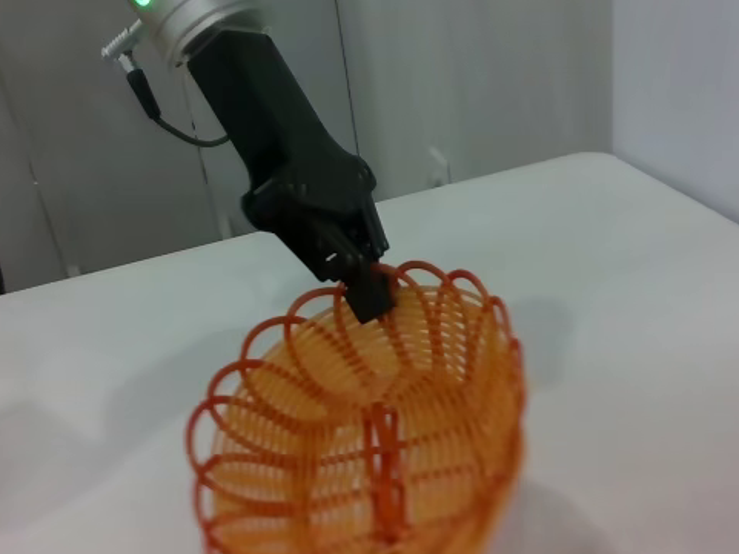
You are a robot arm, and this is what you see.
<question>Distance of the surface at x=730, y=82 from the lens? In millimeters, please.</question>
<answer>It's roughly 684 mm from the lens.</answer>
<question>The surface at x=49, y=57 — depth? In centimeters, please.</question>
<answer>Estimated at 180.0 cm.</answer>
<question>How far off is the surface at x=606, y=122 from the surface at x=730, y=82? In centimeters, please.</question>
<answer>Straight line: 18.9 cm.</answer>
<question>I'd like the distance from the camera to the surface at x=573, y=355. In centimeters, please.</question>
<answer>58.6 cm, roughly.</answer>
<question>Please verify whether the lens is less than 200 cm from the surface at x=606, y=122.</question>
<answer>Yes</answer>
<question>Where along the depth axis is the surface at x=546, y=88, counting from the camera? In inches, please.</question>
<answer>Looks like 45.0 in.</answer>
